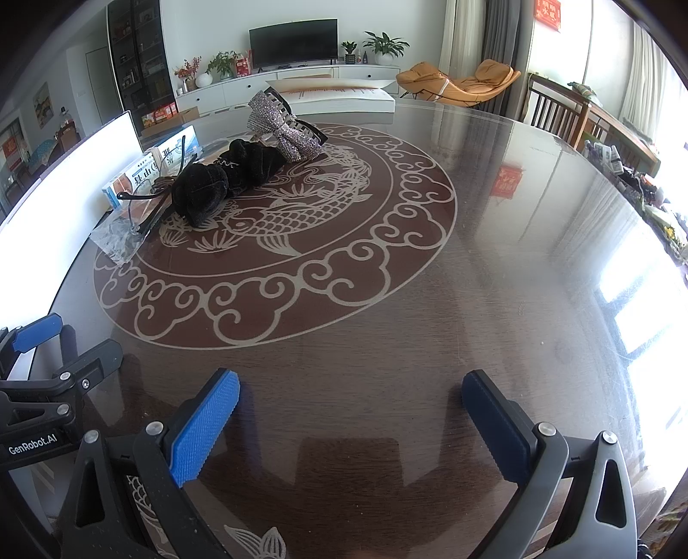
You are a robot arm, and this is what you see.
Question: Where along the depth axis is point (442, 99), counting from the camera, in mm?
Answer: The depth is 1436 mm.

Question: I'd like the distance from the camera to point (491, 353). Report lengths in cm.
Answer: I'd say 12.7 cm.

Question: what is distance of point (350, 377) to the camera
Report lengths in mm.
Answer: About 122 mm from the camera.

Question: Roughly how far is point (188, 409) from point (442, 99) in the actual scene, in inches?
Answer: Estimated: 83.6 in.

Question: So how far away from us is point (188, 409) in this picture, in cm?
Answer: Depth: 7.5 cm.

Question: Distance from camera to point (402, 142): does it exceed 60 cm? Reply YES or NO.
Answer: NO.

